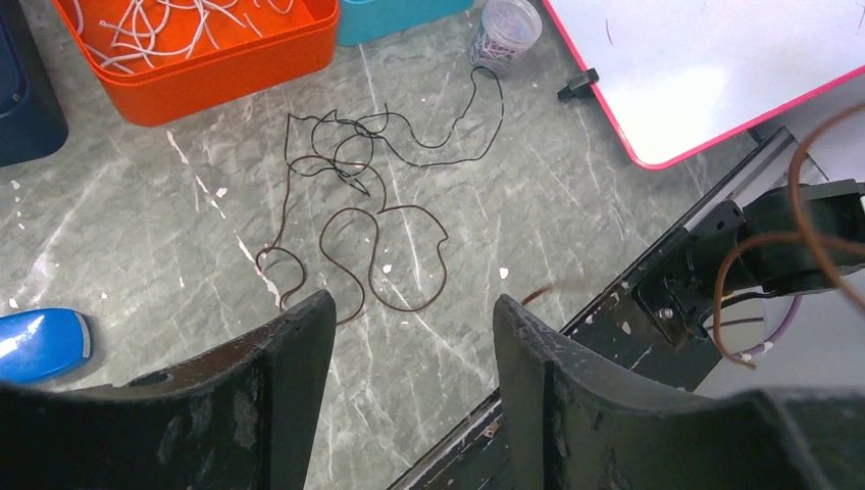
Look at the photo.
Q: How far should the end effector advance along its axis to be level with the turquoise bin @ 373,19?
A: Around 33 centimeters to go.
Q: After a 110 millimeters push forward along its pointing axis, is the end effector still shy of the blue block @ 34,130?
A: yes
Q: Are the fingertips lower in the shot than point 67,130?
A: Yes.
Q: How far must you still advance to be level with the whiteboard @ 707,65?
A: It's 32 centimeters.
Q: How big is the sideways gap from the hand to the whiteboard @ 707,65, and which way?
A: That's 27 centimeters right.
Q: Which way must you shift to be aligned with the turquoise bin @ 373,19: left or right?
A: Left, as far as I can tell.
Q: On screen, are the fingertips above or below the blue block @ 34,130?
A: In the picture, the fingertips are below the blue block @ 34,130.
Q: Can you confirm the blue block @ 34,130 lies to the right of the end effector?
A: no
